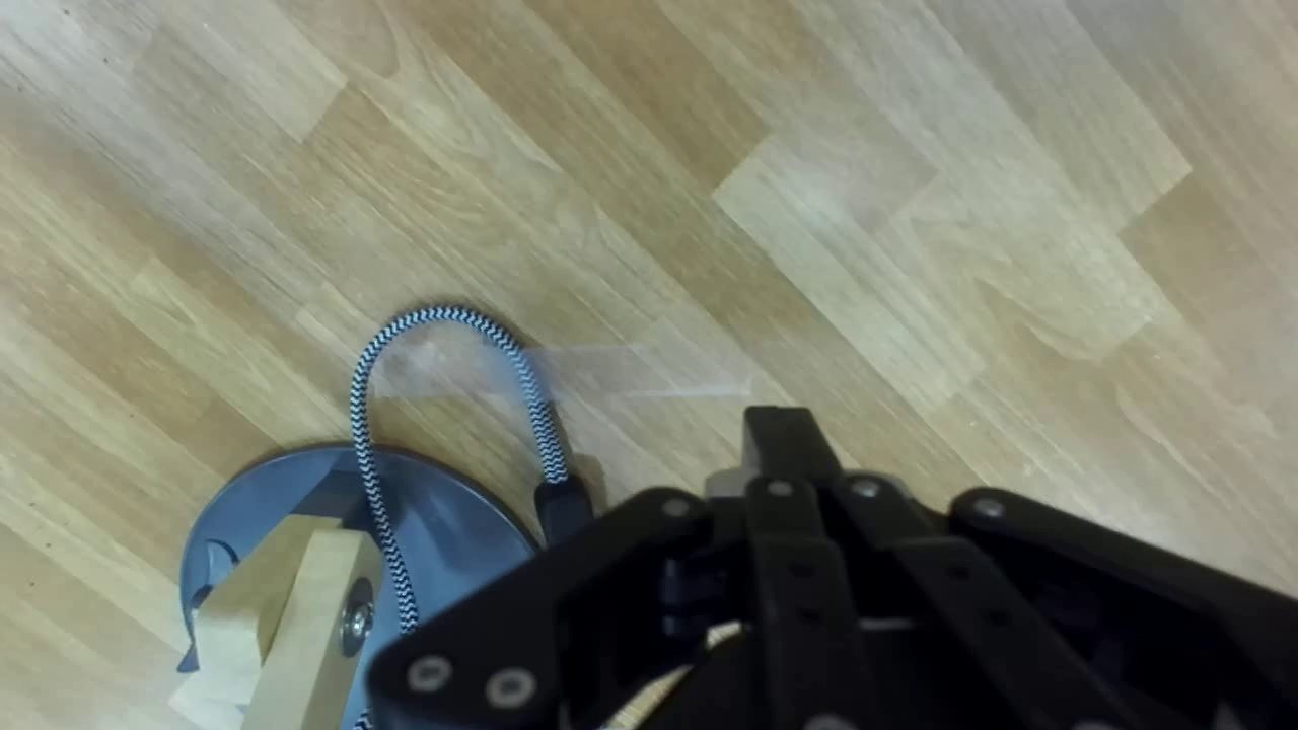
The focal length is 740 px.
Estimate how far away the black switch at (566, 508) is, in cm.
26.0
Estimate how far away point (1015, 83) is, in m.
0.22
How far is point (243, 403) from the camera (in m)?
0.26
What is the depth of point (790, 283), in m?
0.24
